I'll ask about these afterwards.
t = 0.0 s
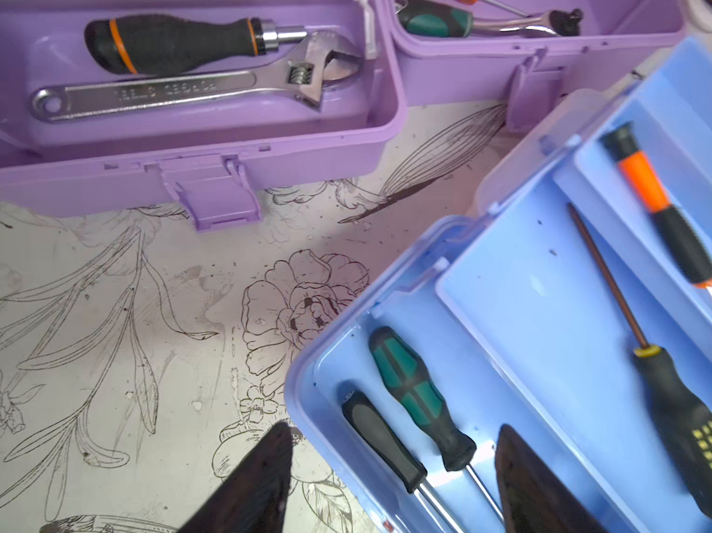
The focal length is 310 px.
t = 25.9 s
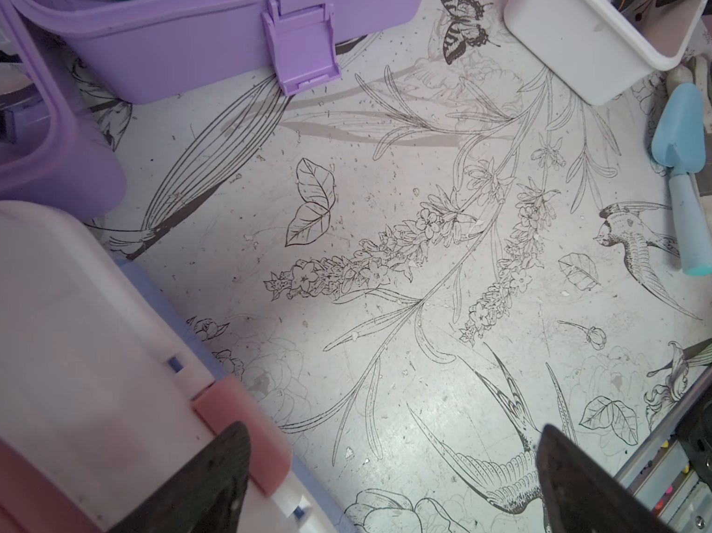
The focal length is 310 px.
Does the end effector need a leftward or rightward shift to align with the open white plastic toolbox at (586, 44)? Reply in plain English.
Hmm, right.
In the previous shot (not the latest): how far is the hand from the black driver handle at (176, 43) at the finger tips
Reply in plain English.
About 296 millimeters.
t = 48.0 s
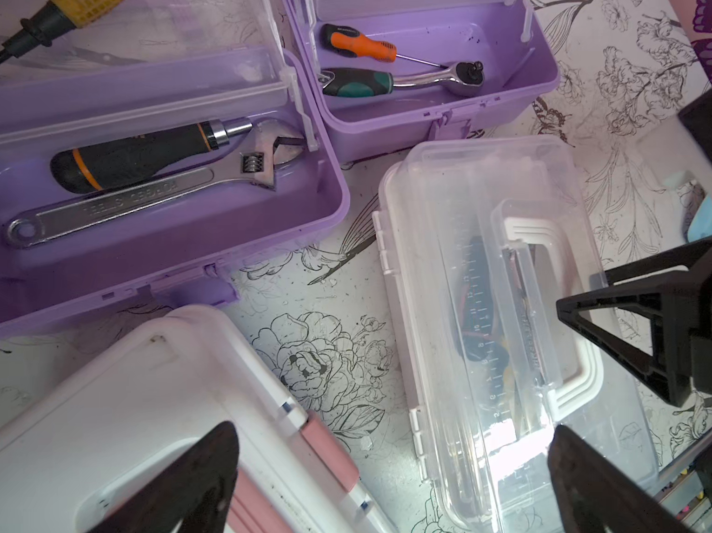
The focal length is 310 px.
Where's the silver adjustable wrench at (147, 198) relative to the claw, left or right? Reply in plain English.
The silver adjustable wrench at (147, 198)? left.
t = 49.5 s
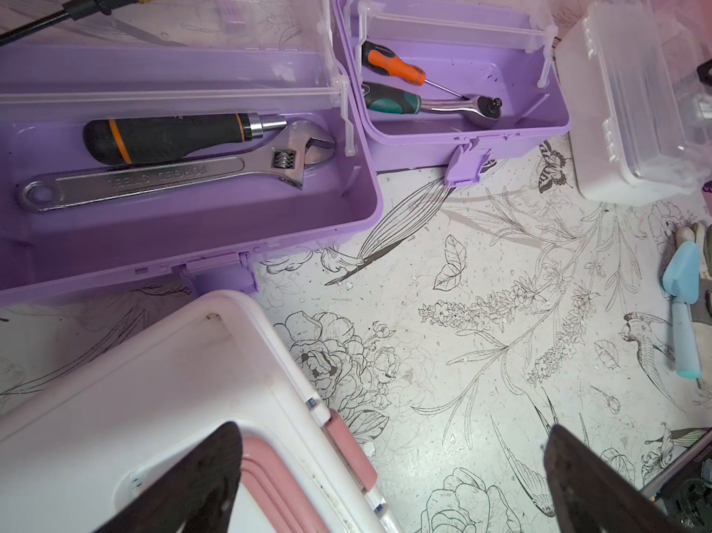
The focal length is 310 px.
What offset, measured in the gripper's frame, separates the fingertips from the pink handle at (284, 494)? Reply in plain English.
Head 55 millimeters left, 78 millimeters down and 28 millimeters forward.
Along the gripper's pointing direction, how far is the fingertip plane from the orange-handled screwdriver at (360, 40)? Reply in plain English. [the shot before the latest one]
Approx. 343 millimeters.
